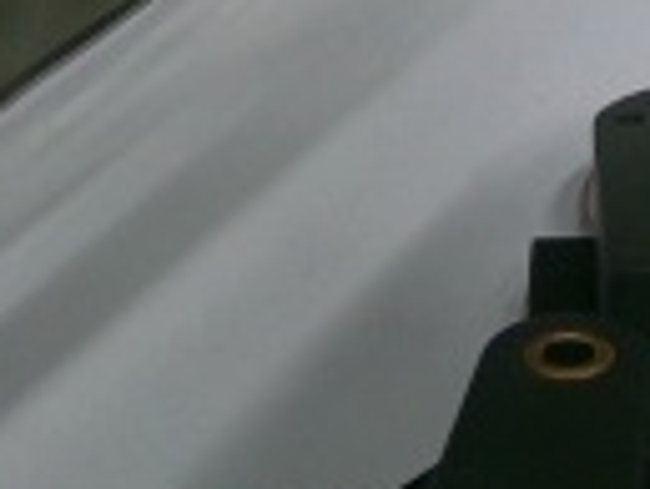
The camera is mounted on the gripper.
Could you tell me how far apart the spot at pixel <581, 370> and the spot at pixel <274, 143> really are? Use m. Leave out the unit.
0.08

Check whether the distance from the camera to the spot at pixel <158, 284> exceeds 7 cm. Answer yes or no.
Yes.

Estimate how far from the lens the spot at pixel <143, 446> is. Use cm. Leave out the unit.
13

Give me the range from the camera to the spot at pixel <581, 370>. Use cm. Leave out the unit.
7

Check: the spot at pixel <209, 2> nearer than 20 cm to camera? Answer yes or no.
Yes.

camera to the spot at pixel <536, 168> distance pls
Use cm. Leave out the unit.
13

